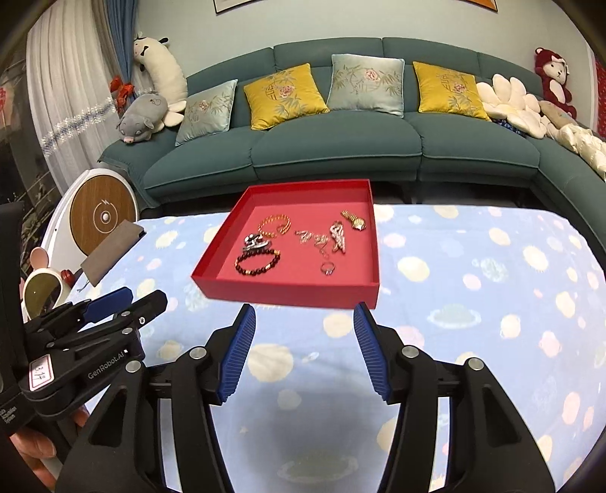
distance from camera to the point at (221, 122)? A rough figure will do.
The depth of the point at (221, 122) is 114 centimetres.
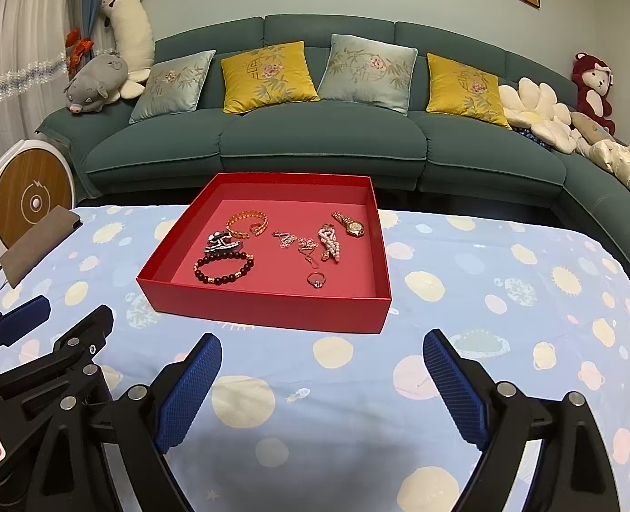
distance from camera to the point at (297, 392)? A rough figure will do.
The depth of the point at (297, 392) is 21 centimetres.
